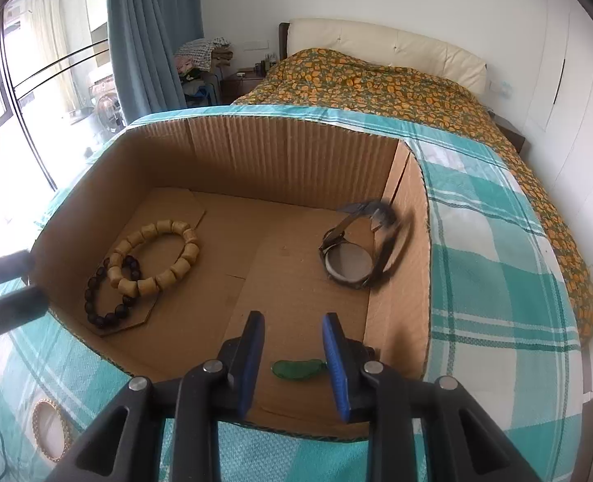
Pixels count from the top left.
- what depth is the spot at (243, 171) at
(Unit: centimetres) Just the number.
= 23.8
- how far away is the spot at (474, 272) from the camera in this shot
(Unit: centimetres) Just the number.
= 20.3
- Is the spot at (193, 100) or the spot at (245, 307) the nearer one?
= spot at (245, 307)
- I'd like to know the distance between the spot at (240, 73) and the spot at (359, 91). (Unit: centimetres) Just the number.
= 116.9
